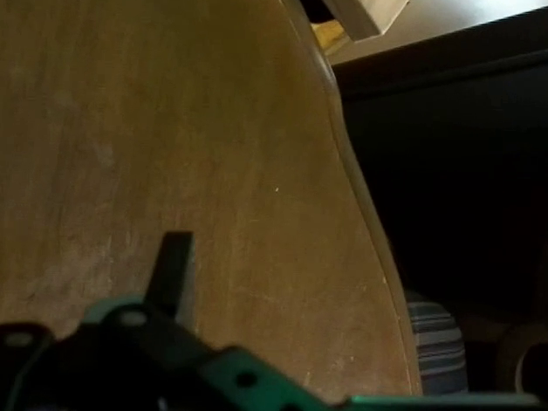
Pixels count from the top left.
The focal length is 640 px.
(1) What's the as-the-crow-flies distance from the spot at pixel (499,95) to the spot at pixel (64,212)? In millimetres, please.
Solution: Around 763 mm
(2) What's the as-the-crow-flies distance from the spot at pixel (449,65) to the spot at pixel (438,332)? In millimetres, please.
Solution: Around 380 mm
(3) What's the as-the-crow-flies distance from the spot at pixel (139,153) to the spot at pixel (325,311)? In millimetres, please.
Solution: Around 140 mm
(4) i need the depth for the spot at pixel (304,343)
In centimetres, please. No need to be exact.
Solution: Around 35 cm
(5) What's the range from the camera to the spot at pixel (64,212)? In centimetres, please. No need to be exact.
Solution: Around 28 cm
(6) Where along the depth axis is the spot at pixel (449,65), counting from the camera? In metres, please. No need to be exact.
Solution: Around 0.93 m
